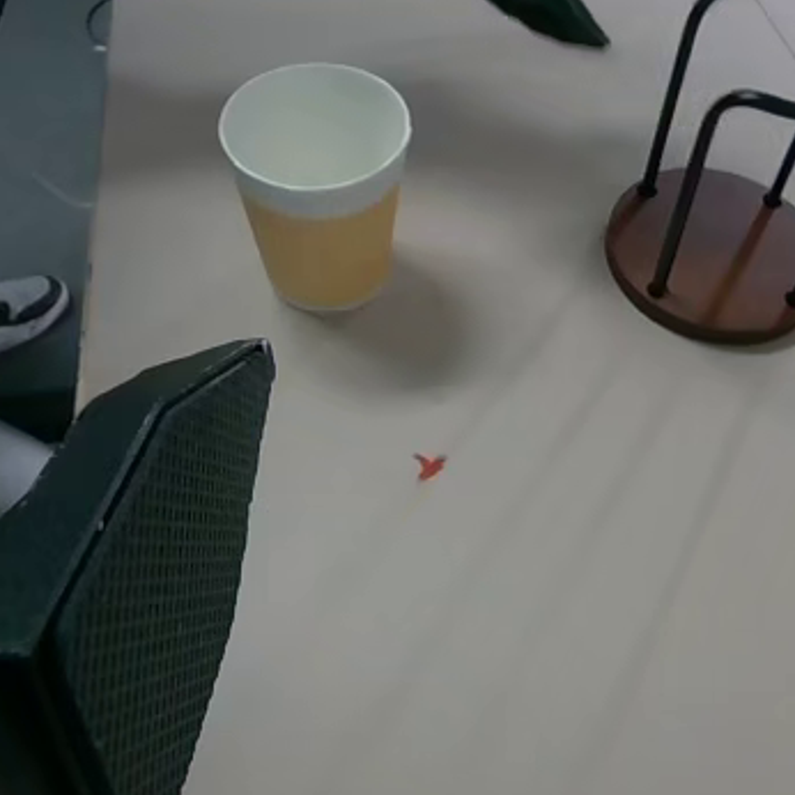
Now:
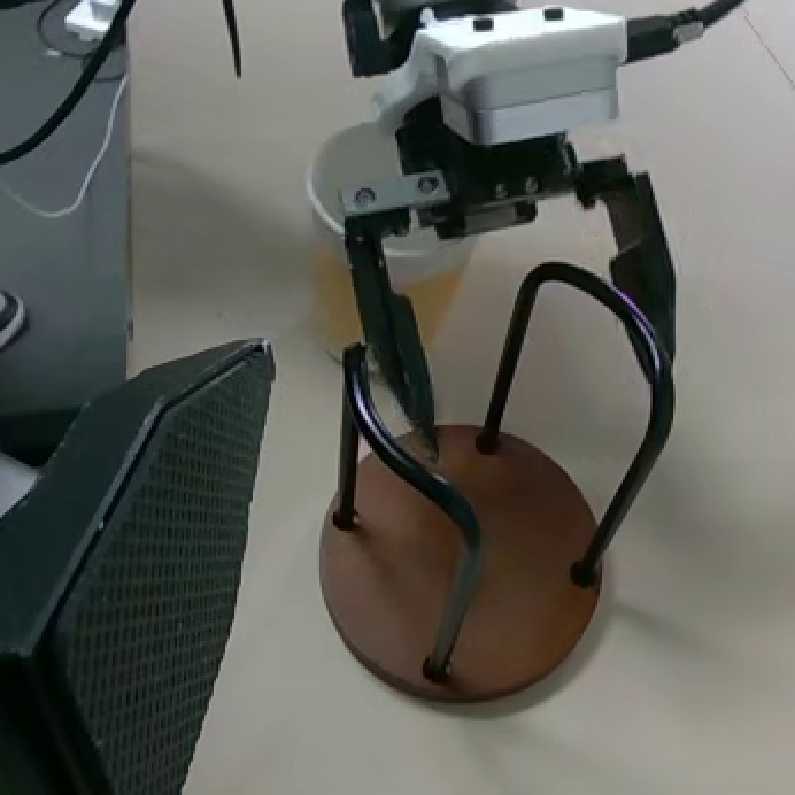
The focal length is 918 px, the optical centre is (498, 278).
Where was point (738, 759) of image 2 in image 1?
[687, 685]
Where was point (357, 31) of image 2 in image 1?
moved
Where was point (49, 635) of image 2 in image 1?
on the gripper
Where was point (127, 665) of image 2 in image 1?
on the gripper
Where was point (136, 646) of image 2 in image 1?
on the gripper
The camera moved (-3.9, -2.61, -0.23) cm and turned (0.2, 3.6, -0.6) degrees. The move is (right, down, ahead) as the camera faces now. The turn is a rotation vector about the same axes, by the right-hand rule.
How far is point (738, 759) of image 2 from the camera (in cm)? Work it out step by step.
Match in image 1: (687, 685)
Lens distortion: small
With the camera's turn undone = (687, 685) rotated by (-0.2, -3.6, 0.6) degrees = (624, 686)
Shift in x = 624 − 738 = -114 px
Pixels from centre = 624 − 498 = 126 px
Depth = (focal length × move right − pixels from centre × move ahead) ÷ shift = (918 × (-3.9) − 126 × (-0.23)) ÷ (-114) = (-3580.2 − (-28.98)) ÷ (-114) = -3551.22 ÷ (-114) = 31.2 cm
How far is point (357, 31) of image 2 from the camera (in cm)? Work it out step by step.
Match in image 1: it moved, so can't triangulate
Depth ≈ 30.1 cm
